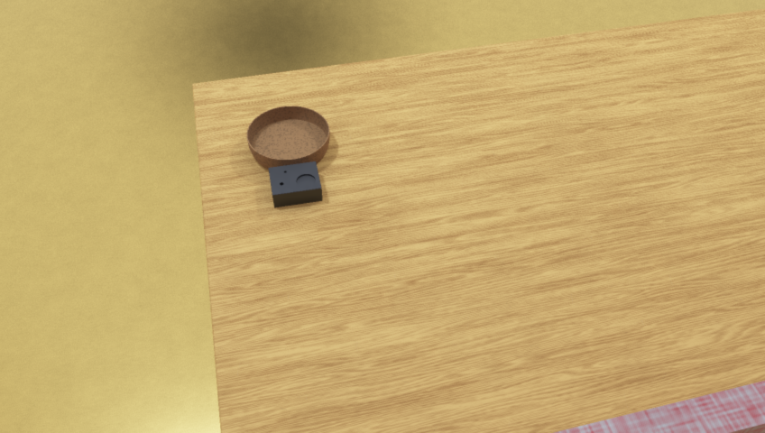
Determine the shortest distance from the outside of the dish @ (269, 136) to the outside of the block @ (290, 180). approximately 0.2 in
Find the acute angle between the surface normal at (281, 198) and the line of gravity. approximately 89 deg
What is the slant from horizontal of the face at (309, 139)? approximately 0 deg
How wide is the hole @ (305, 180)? approximately 1.3 in
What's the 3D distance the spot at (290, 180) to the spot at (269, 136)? approximately 5.8 in
